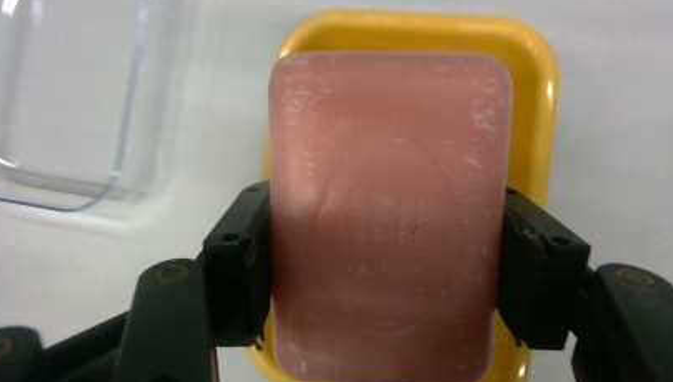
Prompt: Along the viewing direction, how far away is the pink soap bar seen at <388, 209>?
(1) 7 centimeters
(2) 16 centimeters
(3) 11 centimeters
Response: 1

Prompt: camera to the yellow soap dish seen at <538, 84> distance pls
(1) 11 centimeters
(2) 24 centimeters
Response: 1

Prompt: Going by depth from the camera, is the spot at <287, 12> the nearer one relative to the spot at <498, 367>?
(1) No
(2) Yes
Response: 1

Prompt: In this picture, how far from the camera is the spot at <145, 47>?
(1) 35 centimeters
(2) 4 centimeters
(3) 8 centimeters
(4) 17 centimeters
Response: 4

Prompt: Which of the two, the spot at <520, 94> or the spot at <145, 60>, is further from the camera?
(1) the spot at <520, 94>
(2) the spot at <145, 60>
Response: 2

